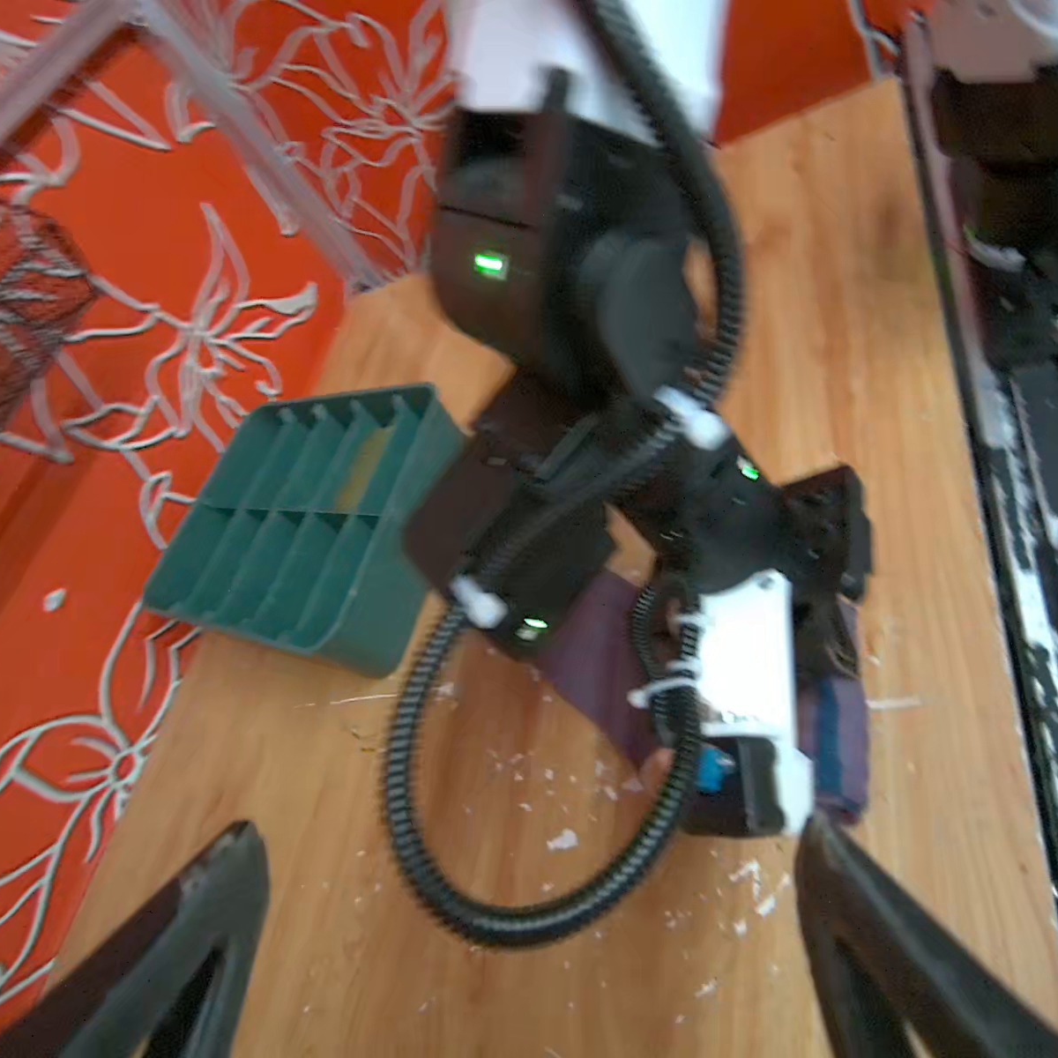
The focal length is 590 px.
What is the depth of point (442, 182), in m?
0.185
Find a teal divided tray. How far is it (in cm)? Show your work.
Pixel: (283, 567)
Endpoints: (268, 646), (343, 394)
Apparent span = sqrt((343 - 268)^2 + (646 - 394)^2) = 263 px
True span: about 23.8 cm
Distance from the camera = focal length * true span / apparent span = 590 * 23.8 / 263 = 53.4 cm
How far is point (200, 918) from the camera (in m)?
0.077
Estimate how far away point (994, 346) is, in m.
0.364
